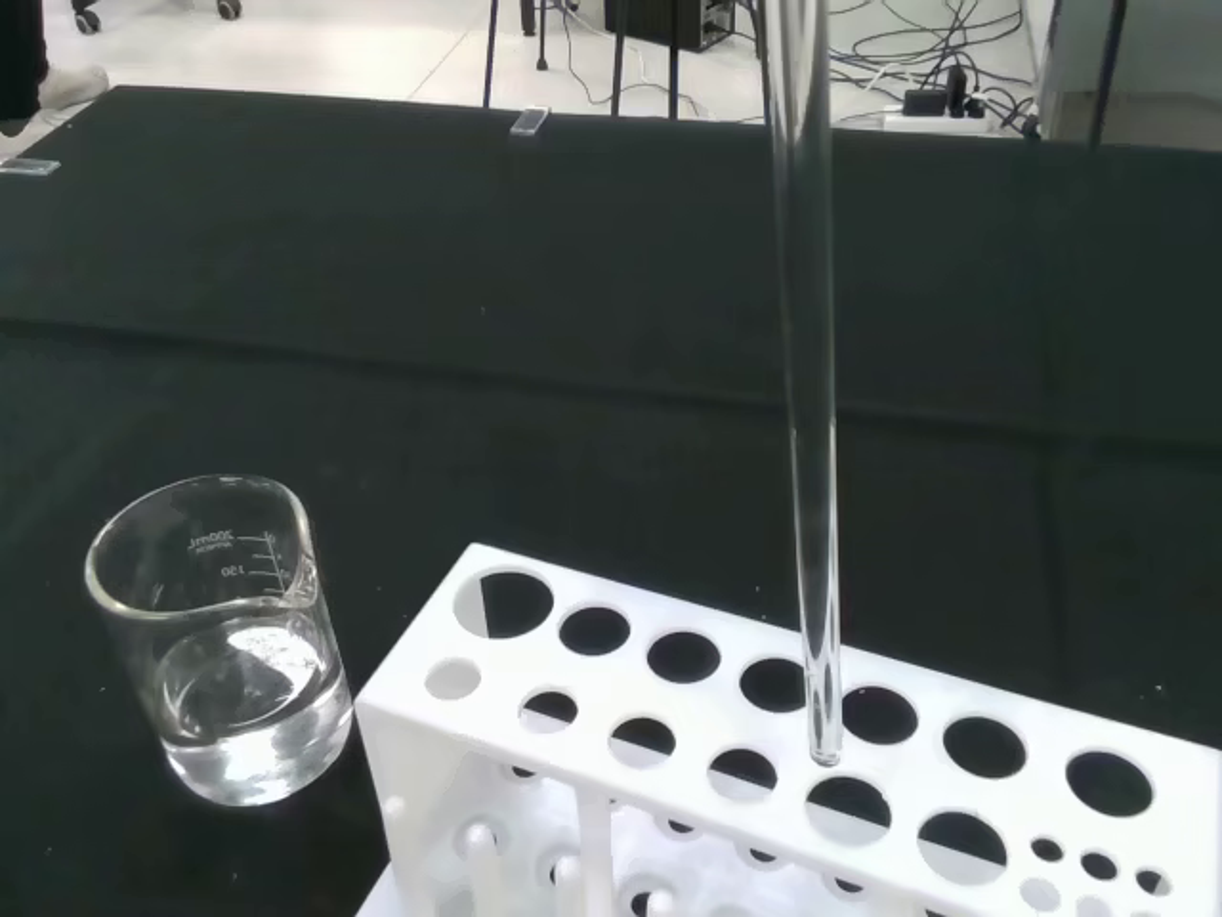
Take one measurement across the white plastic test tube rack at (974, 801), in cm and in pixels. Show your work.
Real size ≈ 21.6 cm
Opposite edges: (363, 731), (1140, 731)
Size in the image = 1140 - 363 = 777 px
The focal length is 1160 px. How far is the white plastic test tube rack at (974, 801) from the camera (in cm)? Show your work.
Depth = focal length × real size / size in the image = 1160 × 21.6 / 777 = 32.2 cm
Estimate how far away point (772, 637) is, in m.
0.347
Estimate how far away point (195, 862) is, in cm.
39.6
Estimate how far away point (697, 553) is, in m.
0.506
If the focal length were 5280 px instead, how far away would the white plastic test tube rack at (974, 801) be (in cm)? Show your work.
Depth = focal length × real size / size in the image = 5280 × 21.6 / 777 = 146.8 cm
